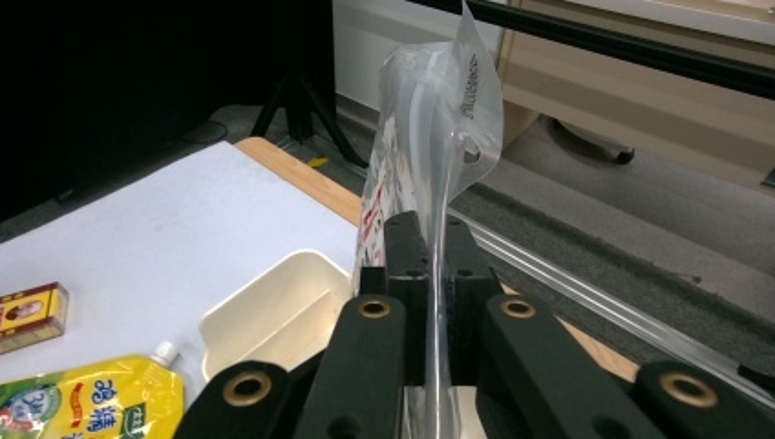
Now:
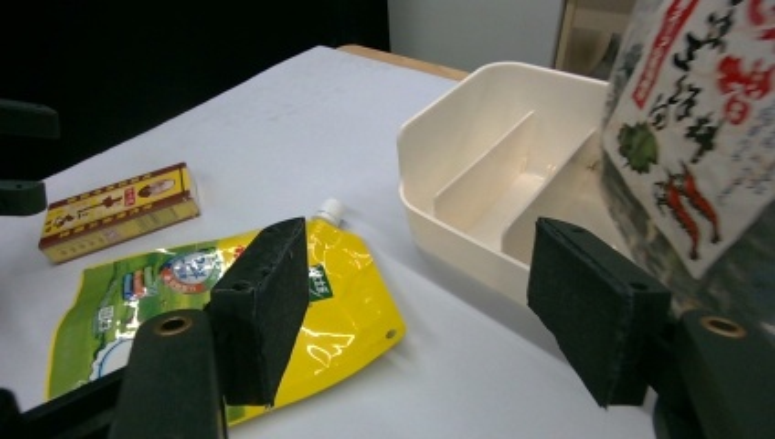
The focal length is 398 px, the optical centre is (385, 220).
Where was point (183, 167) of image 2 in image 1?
[55, 287]
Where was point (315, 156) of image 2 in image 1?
[179, 279]
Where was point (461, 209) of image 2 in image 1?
hidden
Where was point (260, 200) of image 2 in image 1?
[119, 323]
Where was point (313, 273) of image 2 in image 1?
[135, 412]
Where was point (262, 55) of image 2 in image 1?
[209, 84]
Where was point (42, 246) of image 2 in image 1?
out of view
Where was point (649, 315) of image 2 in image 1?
on the gripper
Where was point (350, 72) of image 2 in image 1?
[239, 180]
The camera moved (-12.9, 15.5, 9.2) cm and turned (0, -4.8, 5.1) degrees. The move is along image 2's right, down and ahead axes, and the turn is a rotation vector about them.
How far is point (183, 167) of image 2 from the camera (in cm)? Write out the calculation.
Match in image 1: (55, 287)
Lens distortion: small
Without the rotation = (55, 287) rotated by (0, 4.8, -5.1) degrees = (114, 309)
Disparity in y = 309 - 167 = 142 px
Pixels from centre = 309 - 220 = 89 px
Depth = (focal length × move down - pixels from centre × move ahead) / disparity = (398 × 15.5 - 89 × 9.2) / 142 = (6169 - 818.8) / 142 = 5350.2 / 142 = 37.7 cm
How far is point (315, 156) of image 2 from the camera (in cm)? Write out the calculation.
Match in image 1: (179, 279)
Lens distortion: small
Without the rotation = (179, 279) rotated by (0, 4.8, -5.1) degrees = (225, 293)
Disparity in y = 293 - 156 = 137 px
Pixels from centre = 293 - 220 = 73 px
Depth = (focal length × move down - pixels from centre × move ahead) / disparity = (398 × 15.5 - 73 × 9.2) / 137 = (6169 - 671.6) / 137 = 5497.4 / 137 = 40.1 cm
